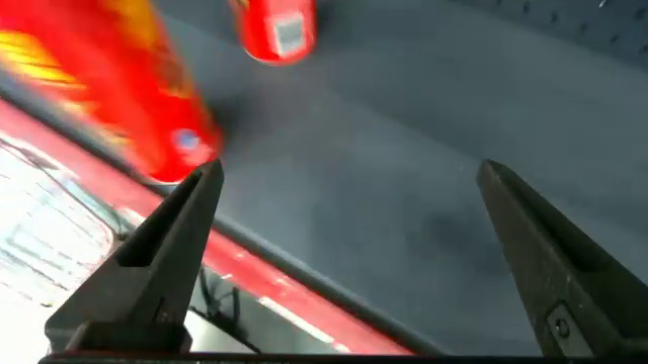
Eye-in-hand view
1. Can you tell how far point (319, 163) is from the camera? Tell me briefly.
By my estimate, point (319, 163) is 24.5 centimeters from the camera.
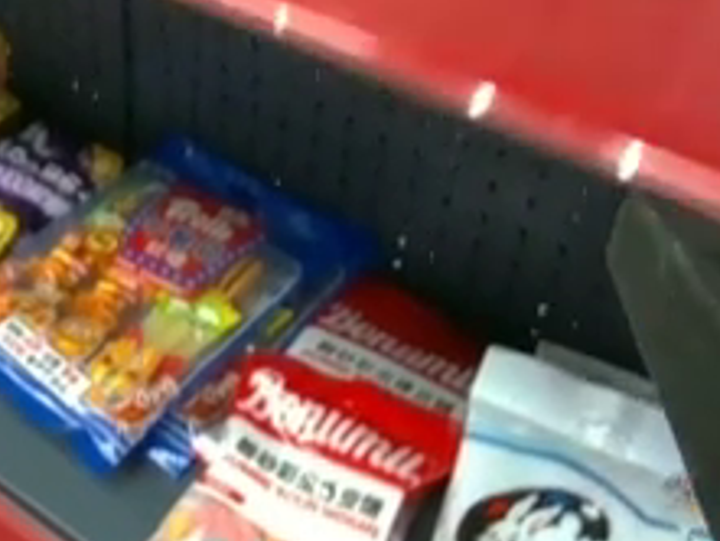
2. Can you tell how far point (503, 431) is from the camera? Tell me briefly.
By my estimate, point (503, 431) is 60.3 centimeters from the camera.
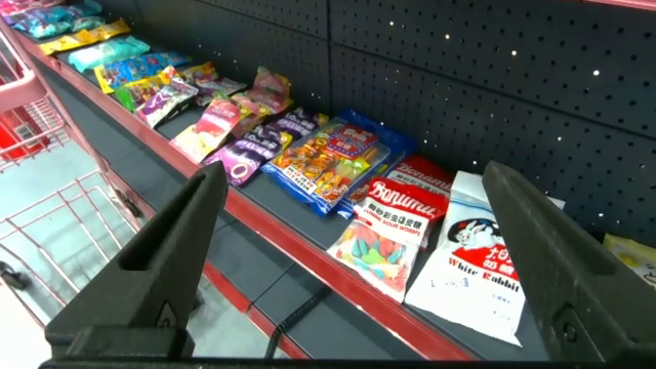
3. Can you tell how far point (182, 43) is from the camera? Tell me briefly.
By my estimate, point (182, 43) is 101.6 centimeters from the camera.
